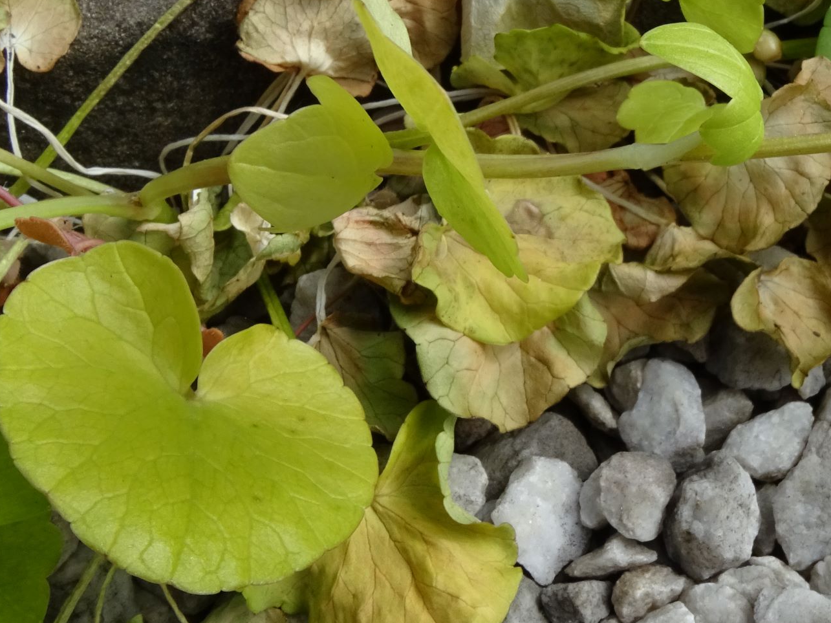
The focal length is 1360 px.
Depth to the dried curled leaf located at (506, 365), please. In centimetres, please. Number only.
17.6
Range to the green leaf with serrated edge located at (171, 430)? In centimetres, please. Number only.
13.8
Does pixel (369, 596) appear deeper in the image than pixel (197, 541)? Write 1 for yes and 0 for no.
1
